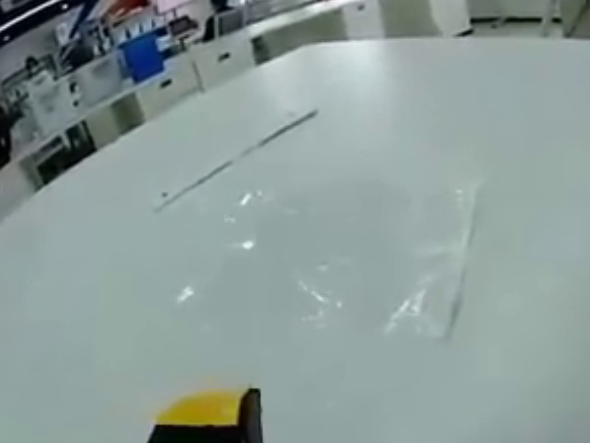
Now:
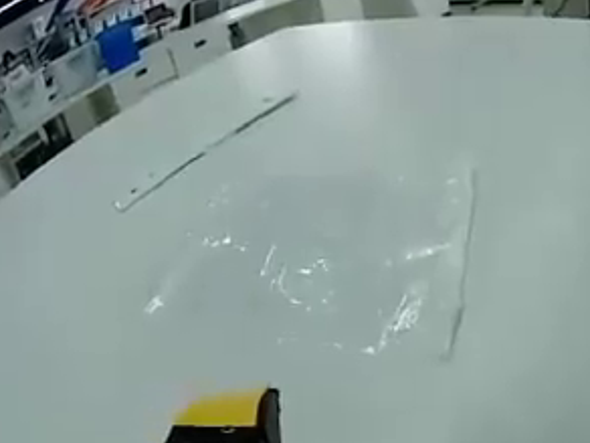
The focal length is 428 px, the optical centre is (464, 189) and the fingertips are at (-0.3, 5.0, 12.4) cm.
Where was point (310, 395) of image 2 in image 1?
[322, 387]
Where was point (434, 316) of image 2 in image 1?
[438, 312]
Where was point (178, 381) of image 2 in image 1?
[191, 374]
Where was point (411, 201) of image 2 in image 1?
[422, 208]
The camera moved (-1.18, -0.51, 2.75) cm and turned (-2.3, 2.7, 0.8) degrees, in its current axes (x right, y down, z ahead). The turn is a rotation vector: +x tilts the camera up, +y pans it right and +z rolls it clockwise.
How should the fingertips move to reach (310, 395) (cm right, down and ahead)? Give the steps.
Match in image 1: (322, 387)
Lens distortion: too large to triangulate
Depth: about 18.8 cm
Right of the camera: about -7.8 cm
Down from the camera: about 10.4 cm
From the fingertips = (right, down, depth) - fingertips = (-7.8, 10.4, 18.8) - (-0.3, 5.0, 12.4) = (-7.5, 5.4, 6.4) cm
Is that point where the fingertips would close? no
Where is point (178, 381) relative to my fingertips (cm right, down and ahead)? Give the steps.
Match in image 1: (191, 374)
Lens distortion: too large to triangulate
Depth: about 19.3 cm
Right of the camera: about -16.9 cm
Down from the camera: about 11.4 cm
From the fingertips = (right, down, depth) - fingertips = (-16.9, 11.4, 19.3) - (-0.3, 5.0, 12.4) = (-16.6, 6.4, 6.9) cm
Is that point where the fingertips would close? no
